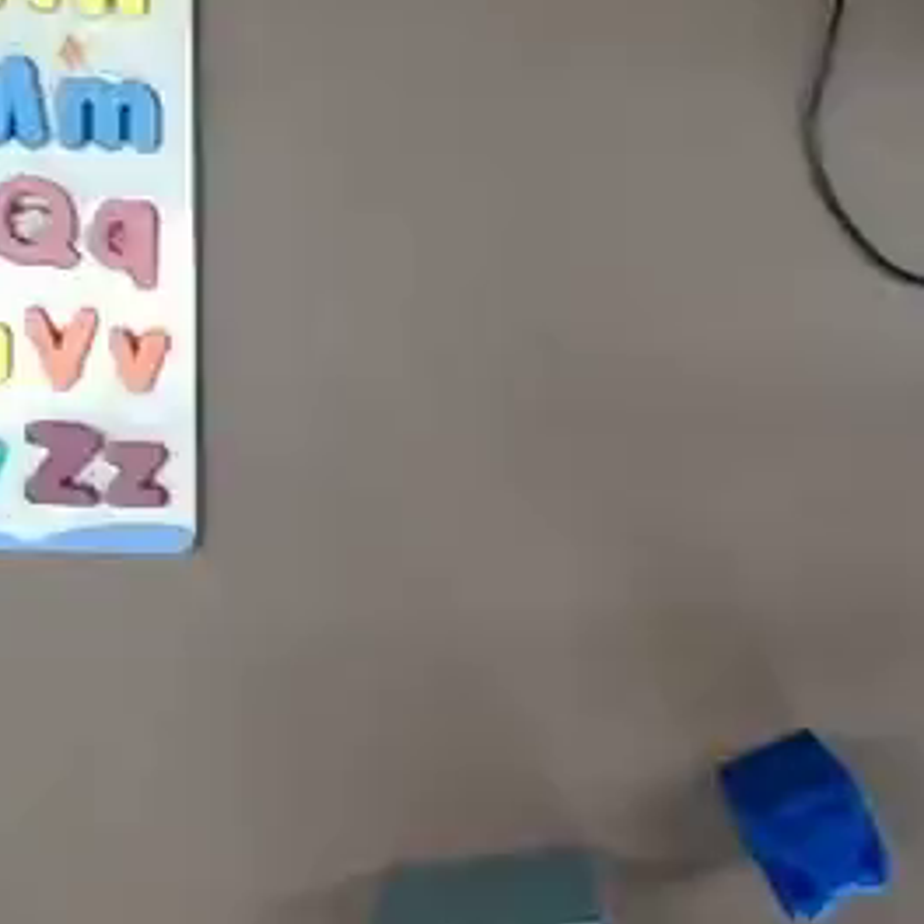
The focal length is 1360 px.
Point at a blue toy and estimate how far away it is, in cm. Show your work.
Location: (806, 827)
Edge pixels: (752, 851), (866, 798)
Size in pixels = √((866 − 752)² + (851 − 798)²) = 126 px
Physical size ≈ 4.8 cm
Distance from the camera = focal length × physical size ÷ size in pixels = 1360 × 4.8 ÷ 126 = 51.8 cm
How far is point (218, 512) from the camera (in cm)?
54.7
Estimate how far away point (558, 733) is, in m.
0.578
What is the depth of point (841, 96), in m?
0.534
